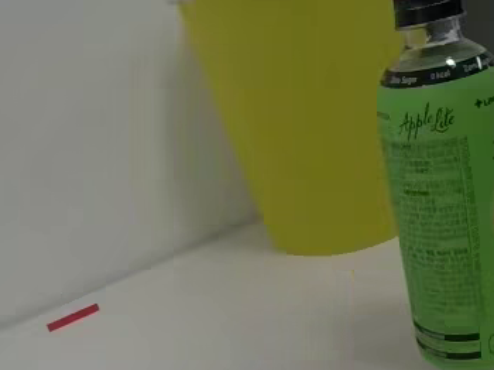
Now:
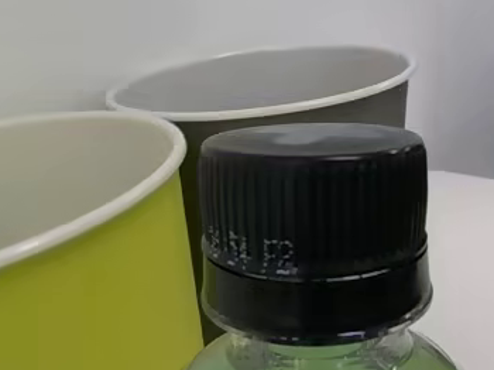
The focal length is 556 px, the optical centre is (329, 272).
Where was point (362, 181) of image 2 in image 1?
moved
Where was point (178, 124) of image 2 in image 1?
out of view
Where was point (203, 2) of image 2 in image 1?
out of view
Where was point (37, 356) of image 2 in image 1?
[339, 15]
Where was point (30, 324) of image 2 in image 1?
out of view
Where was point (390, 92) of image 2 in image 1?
out of view
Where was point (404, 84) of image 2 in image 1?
out of view
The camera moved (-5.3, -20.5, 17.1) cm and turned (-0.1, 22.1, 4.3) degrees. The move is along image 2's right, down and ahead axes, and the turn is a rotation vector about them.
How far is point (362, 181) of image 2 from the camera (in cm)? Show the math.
In image 1: it moved, so can't triangulate
Depth ~ 7.7 cm
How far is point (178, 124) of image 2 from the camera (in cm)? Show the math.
In image 1: out of view, so can't triangulate
Depth ~ 29.6 cm
